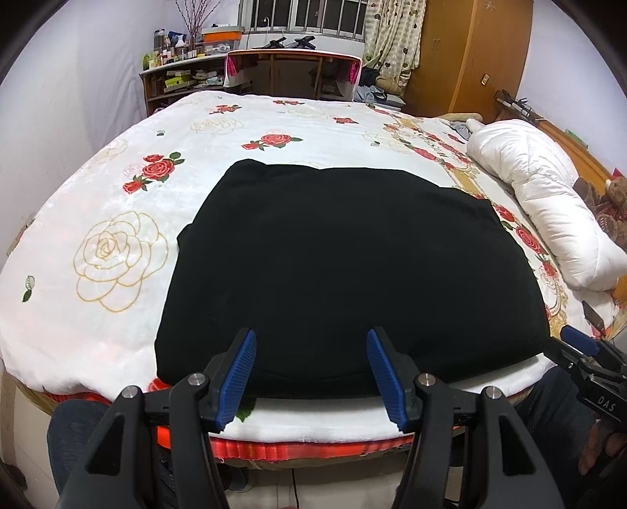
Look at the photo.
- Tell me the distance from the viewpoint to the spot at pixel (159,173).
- Looks like 429mm.
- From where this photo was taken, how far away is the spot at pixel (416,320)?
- The depth is 200mm.
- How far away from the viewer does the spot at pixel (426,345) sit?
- Its depth is about 193mm.
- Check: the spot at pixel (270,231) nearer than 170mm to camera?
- No.
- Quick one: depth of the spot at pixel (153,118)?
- Roughly 614mm.
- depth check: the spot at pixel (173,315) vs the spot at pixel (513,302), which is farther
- I think the spot at pixel (513,302).
